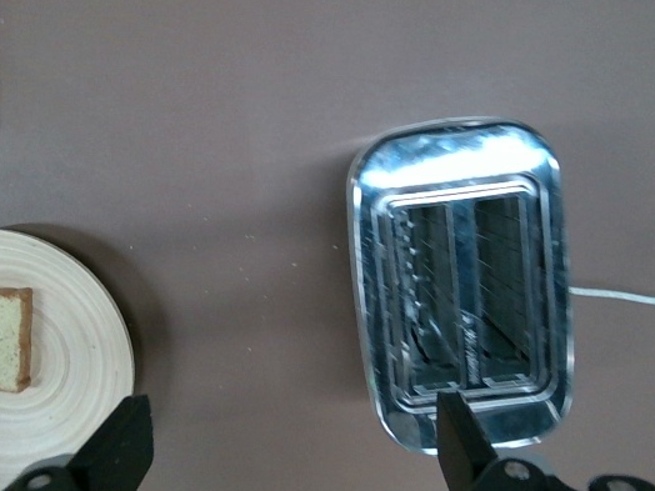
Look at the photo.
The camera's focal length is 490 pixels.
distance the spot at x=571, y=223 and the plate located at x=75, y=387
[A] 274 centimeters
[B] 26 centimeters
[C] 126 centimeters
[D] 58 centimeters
D

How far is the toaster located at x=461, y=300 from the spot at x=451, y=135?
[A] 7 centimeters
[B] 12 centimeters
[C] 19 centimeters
B

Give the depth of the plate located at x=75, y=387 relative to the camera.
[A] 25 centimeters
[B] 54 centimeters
B

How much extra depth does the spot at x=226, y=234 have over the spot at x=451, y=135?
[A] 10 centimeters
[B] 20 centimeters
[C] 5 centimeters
B

